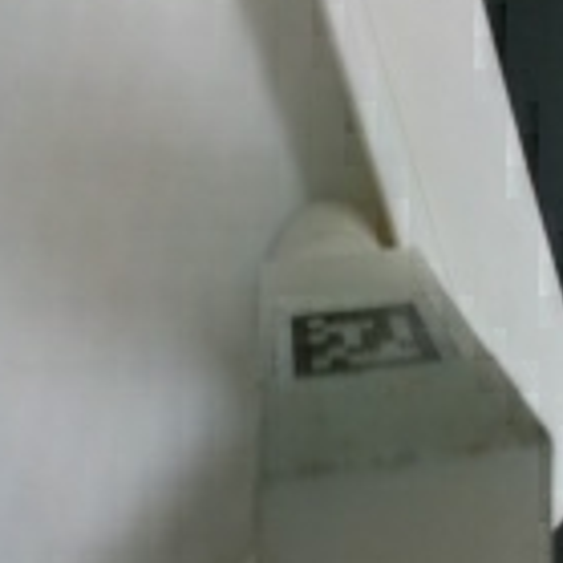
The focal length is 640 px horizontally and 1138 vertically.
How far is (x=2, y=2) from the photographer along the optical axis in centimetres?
14.8

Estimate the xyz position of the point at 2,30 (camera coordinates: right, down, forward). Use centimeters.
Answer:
(-6.1, -3.1, 14.9)

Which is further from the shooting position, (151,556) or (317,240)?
(151,556)

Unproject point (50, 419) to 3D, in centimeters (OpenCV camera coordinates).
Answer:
(-5.5, 1.9, 16.0)

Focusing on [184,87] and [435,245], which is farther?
[184,87]

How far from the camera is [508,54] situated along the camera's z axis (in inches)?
6.08

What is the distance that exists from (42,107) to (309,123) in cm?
6.0

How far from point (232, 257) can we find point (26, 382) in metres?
0.051

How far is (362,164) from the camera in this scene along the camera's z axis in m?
0.154

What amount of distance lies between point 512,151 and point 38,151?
4.12 inches

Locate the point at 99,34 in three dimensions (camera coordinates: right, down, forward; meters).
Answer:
(-0.040, -0.031, 0.149)

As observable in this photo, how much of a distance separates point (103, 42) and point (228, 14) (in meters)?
0.028

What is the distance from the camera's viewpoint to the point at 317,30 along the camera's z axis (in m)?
0.150

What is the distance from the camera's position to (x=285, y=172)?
154 millimetres

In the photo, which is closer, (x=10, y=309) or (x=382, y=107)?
(x=382, y=107)

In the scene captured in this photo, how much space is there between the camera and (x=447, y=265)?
5.14 inches

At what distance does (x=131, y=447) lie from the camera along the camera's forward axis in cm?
16.1

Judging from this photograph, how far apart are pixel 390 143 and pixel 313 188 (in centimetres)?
3.1

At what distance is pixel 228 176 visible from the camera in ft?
0.505

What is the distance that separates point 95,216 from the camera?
154 mm

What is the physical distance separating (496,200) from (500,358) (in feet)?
0.063
